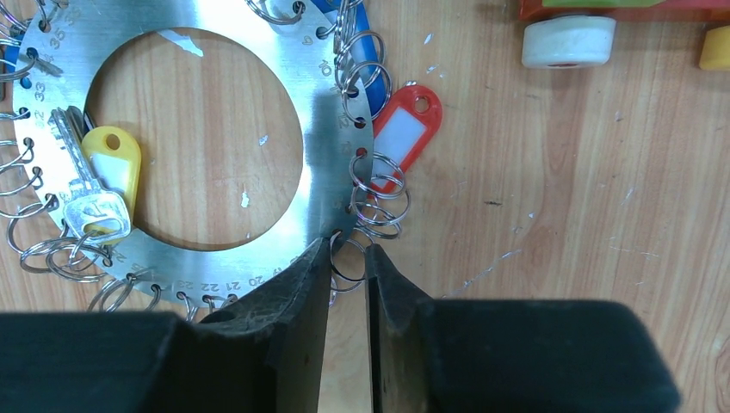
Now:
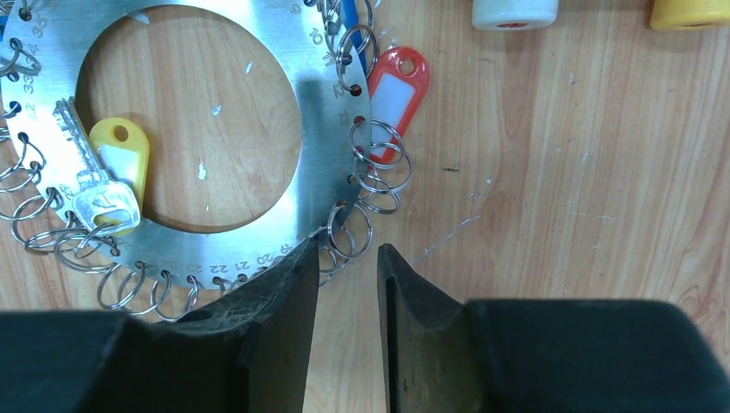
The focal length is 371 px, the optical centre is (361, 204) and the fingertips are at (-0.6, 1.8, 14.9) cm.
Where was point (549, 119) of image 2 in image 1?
[594, 155]
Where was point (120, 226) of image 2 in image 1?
[111, 235]
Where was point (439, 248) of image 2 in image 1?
[479, 281]
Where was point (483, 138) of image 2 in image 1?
[527, 172]
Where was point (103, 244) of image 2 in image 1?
[99, 256]
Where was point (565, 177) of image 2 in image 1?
[608, 213]
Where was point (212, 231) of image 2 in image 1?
[206, 249]
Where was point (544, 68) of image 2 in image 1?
[590, 105]
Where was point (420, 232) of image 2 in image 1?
[460, 265]
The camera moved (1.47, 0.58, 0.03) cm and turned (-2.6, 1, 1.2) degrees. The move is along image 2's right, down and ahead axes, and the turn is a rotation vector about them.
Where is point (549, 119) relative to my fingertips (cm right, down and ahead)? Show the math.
In image 1: (594, 155)
Lens distortion: small
Corrected for the turn = (594, 155) rotated by (2.6, -1, -1.2) degrees = (585, 134)
Shift in x = 585 - 549 = 36 px
Pixels from centre = 585 - 361 = 224 px
Depth = (focal length × move right - pixels from centre × move ahead) / shift = (371 × 1.47 - 224 × 0.03) / 36 = (545.37 - 6.72) / 36 = 538.65 / 36 = 15.0 cm
Right of the camera = (x - centre x) × depth / focal length = (549 - 361) × 15.0 / 371 = 7.6 cm
Down from the camera = (y - centre y) × depth / focal length = (119 - 204) × 15.0 / 371 = -3.4 cm
From the fingertips = (right, down, depth) - fingertips = (7.6, -3.4, 15.0) - (-0.6, 1.8, 14.9) = (8.2, -5.2, 0.1) cm
Is that point where the fingertips would close? no
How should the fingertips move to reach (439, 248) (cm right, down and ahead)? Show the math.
In image 1: (479, 281)
Lens distortion: small
Corrected for the turn = (479, 281) rotated by (2.6, -1, -1.2) degrees = (472, 261)
Shift in x = 472 - 439 = 33 px
Pixels from centre = 472 - 361 = 111 px
Depth = (focal length × move right - pixels from centre × move ahead) / shift = (371 × 1.47 - 111 × 0.03) / 33 = (545.37 - 3.33) / 33 = 542.04 / 33 = 16.4 cm
Right of the camera = (x - centre x) × depth / focal length = (439 - 361) × 16.4 / 371 = 3.4 cm
Down from the camera = (y - centre y) × depth / focal length = (248 - 204) × 16.4 / 371 = 1.9 cm
From the fingertips = (right, down, depth) - fingertips = (3.4, 1.9, 16.4) - (-0.6, 1.8, 14.9) = (4.0, 0.1, 1.5) cm
Is that point where the fingertips would close? maybe
